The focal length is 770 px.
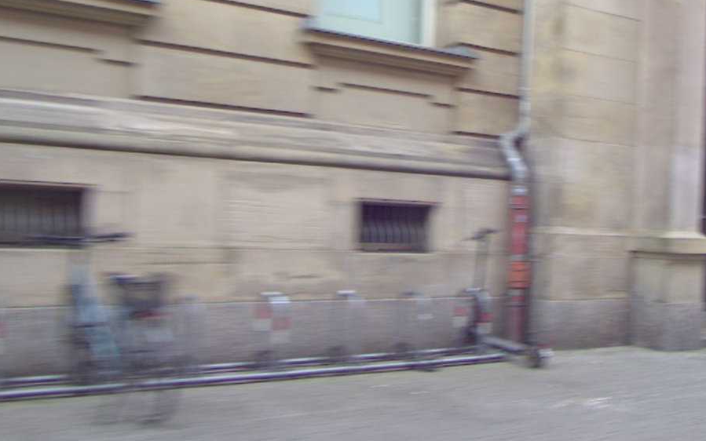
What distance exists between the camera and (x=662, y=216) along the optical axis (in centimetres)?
839

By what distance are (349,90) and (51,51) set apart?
2.76 metres

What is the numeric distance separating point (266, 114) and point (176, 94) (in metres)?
0.85

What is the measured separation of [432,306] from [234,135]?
2.63 meters

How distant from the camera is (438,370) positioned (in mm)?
6734

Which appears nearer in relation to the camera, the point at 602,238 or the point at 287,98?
the point at 287,98

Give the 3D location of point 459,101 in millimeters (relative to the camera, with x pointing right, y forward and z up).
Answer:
(1178, 8445, 1247)

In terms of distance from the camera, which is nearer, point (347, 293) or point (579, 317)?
point (347, 293)

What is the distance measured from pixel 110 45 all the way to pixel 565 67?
4618 mm

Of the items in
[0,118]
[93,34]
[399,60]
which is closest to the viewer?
[0,118]

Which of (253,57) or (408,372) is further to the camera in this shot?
(253,57)

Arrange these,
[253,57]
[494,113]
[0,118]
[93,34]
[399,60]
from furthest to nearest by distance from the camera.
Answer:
1. [494,113]
2. [399,60]
3. [253,57]
4. [93,34]
5. [0,118]

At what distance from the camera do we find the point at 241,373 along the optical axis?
6391 millimetres

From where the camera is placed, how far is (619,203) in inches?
344

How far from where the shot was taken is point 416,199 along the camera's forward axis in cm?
789

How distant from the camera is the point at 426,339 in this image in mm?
7885

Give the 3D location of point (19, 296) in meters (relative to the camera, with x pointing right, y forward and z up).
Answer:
(-2.58, 6.18, -0.57)

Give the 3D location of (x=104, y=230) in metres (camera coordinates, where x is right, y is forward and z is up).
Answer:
(-2.04, 6.54, -0.08)

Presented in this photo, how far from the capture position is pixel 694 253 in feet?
27.9

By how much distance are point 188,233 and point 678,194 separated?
5367mm

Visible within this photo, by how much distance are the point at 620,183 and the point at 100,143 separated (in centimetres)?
561

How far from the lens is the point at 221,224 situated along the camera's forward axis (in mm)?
6978

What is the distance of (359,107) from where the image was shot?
26.1 feet
